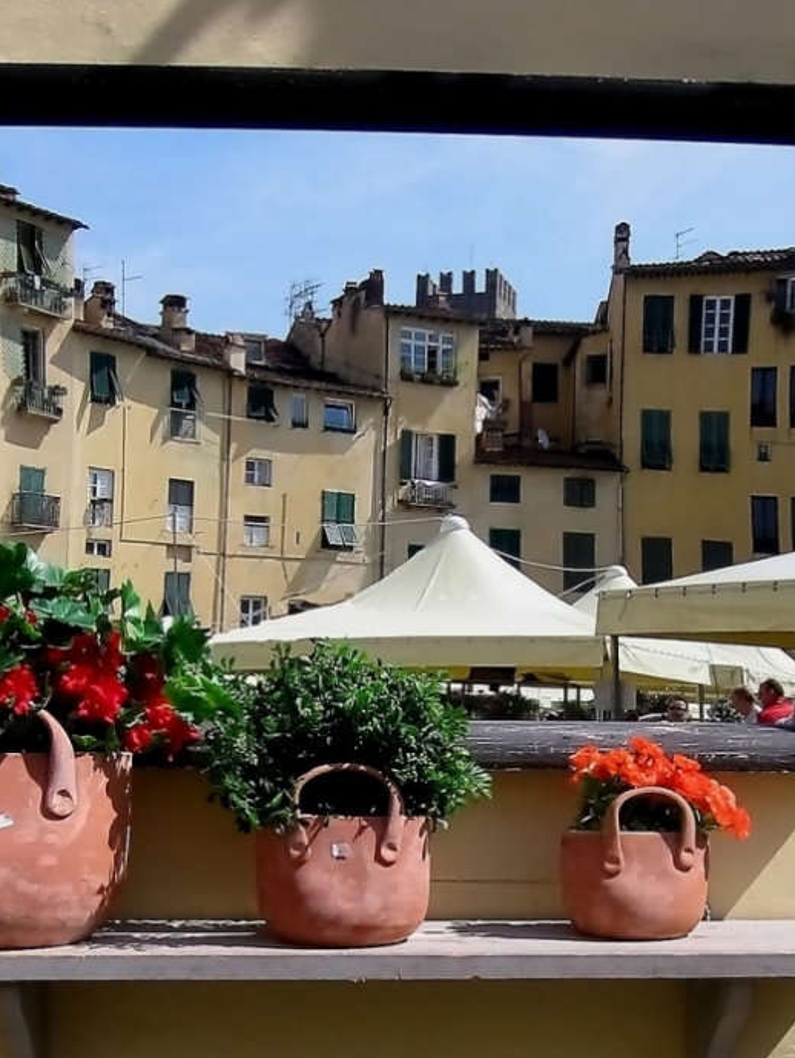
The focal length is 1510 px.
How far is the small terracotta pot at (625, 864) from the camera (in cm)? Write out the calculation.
Edge pixels: (636, 788), (636, 941)
Real size ≈ 22.8 cm
Apparent size = 941 − 788 = 153 px
Distance = focal length × real size ÷ apparent size = 1510 × 22.8 ÷ 153 = 225.0 cm
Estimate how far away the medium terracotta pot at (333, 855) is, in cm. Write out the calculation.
Edge pixels: (343, 763), (344, 948)
Real size ≈ 26.7 cm
Apparent size = √((344 − 343)² + (948 − 763)²) = 185 px
Distance = focal length × real size ÷ apparent size = 1510 × 26.7 ÷ 185 = 217.9 cm
